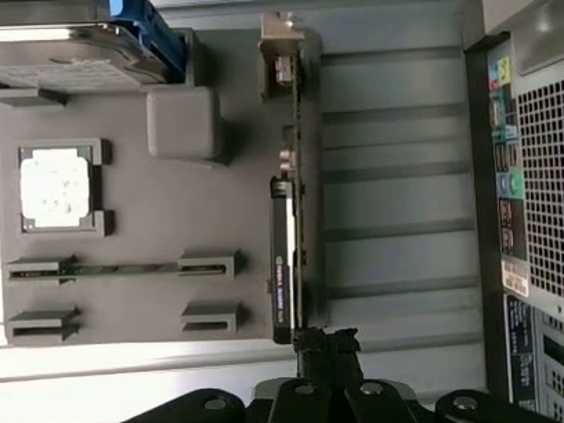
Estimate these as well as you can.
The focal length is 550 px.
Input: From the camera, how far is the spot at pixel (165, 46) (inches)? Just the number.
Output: 11.1
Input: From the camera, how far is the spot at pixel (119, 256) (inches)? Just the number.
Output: 14.6
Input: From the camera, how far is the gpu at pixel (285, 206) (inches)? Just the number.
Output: 11.4
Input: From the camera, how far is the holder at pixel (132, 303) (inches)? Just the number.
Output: 14.6
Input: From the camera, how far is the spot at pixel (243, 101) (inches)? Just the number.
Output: 14.3
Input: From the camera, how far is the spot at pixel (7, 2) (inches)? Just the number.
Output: 8.4
